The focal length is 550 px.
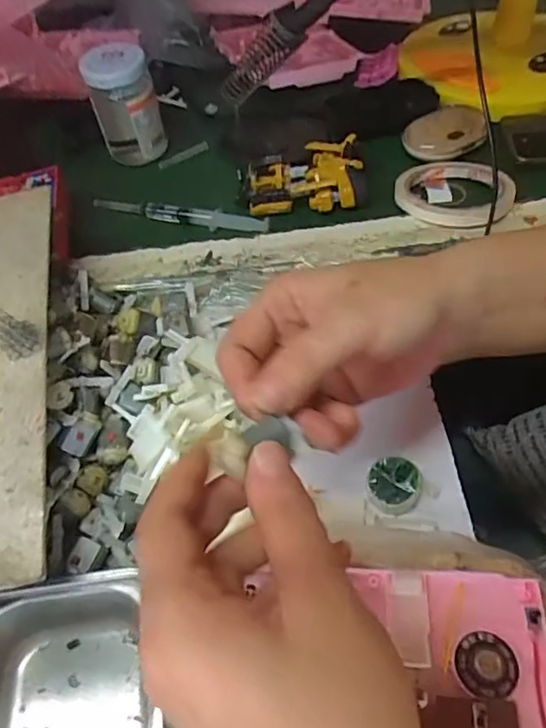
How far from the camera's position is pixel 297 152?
0.550 m

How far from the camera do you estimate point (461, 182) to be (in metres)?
0.504

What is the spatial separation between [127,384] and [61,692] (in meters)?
0.182

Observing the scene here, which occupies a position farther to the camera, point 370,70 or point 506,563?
point 370,70

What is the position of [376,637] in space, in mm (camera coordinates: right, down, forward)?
(30, 80, 159)

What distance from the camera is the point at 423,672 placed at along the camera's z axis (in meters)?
0.257

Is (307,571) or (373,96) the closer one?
(307,571)

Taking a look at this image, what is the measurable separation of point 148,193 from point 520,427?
0.721 metres

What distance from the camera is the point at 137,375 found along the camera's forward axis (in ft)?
1.236

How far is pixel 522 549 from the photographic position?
3.191ft

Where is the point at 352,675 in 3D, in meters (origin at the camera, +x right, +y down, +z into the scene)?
(0.022, 0.086, 0.151)

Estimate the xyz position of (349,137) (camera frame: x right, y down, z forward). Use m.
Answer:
(0.069, -0.204, 0.491)

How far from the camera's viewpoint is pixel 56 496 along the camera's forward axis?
32.9 cm

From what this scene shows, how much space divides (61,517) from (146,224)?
0.953 feet

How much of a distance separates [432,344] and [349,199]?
0.266m

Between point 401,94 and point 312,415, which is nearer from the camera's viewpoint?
point 312,415

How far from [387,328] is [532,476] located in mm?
758

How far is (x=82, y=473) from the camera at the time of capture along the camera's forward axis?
341mm

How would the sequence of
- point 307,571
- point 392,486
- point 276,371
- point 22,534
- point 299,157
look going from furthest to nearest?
point 299,157, point 392,486, point 22,534, point 276,371, point 307,571

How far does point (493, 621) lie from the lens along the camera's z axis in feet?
0.871

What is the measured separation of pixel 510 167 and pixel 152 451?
0.415 meters

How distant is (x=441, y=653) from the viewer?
0.261 m

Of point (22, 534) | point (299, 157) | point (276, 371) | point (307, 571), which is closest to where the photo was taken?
point (307, 571)
